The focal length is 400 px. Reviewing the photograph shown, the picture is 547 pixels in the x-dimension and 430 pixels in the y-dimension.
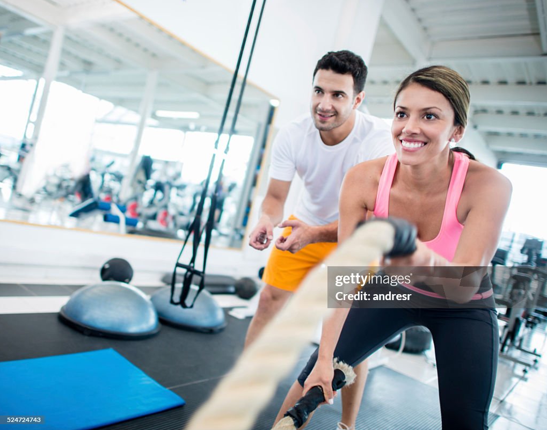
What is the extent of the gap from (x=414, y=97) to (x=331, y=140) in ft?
2.71

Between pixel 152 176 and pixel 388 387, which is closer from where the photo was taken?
pixel 388 387

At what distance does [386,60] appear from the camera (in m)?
6.91

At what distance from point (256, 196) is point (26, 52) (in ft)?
9.72

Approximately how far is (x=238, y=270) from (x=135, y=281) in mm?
1547

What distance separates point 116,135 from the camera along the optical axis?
5.03 m

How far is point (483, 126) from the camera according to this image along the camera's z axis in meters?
8.75

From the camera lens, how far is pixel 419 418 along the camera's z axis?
2.56 metres

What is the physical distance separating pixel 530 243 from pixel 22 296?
134 inches

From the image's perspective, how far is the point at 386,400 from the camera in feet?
8.98

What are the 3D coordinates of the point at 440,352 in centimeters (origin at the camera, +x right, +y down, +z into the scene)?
(56, 46, 134)

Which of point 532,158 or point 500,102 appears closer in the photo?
point 500,102

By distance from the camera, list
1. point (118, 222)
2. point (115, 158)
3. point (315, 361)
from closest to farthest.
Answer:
point (315, 361)
point (118, 222)
point (115, 158)

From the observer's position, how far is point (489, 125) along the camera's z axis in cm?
857

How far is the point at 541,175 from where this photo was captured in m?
7.72

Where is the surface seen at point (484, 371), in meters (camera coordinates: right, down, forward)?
(0.65, 0.48, 1.23)

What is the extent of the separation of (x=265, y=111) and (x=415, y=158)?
429 cm

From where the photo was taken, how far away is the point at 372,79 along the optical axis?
8.44 meters

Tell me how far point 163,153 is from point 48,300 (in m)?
2.95

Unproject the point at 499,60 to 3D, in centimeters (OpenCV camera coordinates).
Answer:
(331, -225, 579)

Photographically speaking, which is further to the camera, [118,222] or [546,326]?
[546,326]

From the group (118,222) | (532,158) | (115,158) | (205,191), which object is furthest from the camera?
(532,158)

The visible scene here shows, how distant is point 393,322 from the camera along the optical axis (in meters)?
1.45
